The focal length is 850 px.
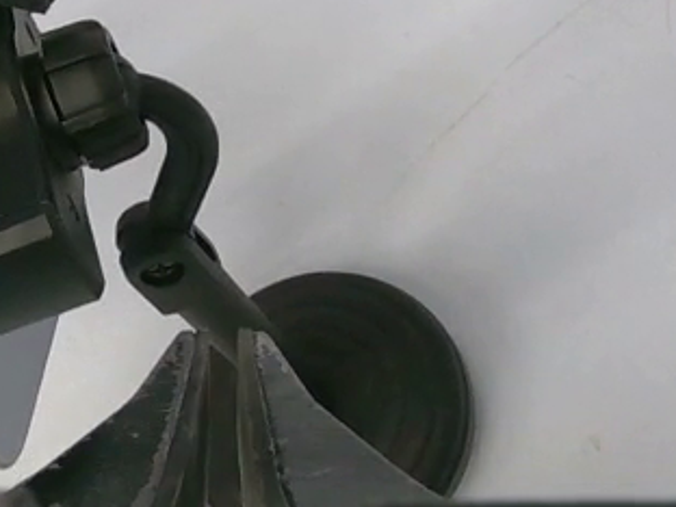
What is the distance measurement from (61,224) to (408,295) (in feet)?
0.718

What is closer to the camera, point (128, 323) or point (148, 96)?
point (148, 96)

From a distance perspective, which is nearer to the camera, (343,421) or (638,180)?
(343,421)

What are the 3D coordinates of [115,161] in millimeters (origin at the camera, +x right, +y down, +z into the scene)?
(-43, -18, 160)

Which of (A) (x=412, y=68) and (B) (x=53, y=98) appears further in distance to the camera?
(A) (x=412, y=68)

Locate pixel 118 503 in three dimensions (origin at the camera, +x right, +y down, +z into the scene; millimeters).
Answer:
(-20, 23, 75)

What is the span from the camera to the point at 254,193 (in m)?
0.383

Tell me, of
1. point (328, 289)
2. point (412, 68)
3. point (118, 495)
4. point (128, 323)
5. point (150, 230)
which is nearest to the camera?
point (118, 495)

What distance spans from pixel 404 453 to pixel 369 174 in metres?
0.126

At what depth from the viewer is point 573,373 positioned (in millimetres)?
327

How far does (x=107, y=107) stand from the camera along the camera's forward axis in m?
0.152

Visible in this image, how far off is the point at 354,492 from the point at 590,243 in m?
0.287

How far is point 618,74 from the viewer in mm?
380

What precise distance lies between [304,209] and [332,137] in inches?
1.49

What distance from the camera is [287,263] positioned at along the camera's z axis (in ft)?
1.201

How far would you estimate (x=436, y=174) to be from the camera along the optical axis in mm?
373

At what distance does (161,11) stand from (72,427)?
0.732 feet

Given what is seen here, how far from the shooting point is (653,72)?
0.377 meters

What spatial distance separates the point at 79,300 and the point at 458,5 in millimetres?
308

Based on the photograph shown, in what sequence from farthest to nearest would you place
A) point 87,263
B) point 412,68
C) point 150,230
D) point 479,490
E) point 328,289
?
point 412,68
point 328,289
point 479,490
point 150,230
point 87,263

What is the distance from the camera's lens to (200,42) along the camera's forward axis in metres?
0.428

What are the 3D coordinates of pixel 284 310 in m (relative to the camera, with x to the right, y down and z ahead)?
(-0.022, 0.023, 0.341)

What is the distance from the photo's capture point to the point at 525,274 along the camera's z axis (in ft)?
1.140
